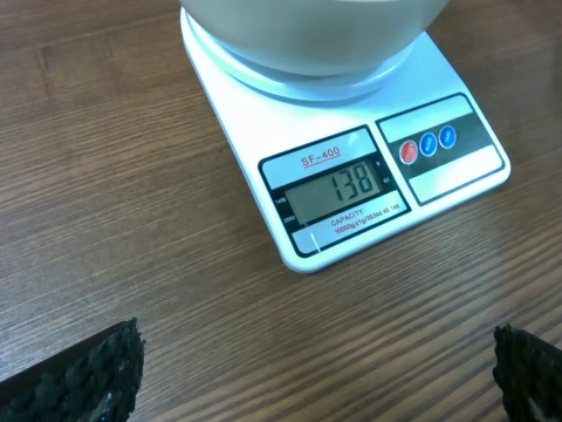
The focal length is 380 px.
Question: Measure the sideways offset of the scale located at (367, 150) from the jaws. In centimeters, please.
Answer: Probably 2.2 cm right.

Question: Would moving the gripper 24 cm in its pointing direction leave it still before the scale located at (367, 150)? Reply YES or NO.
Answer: NO

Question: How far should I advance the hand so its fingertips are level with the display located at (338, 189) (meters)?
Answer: Close to 0.115 m.

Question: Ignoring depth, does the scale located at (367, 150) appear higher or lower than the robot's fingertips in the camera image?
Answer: The scale located at (367, 150) is higher in the camera image.

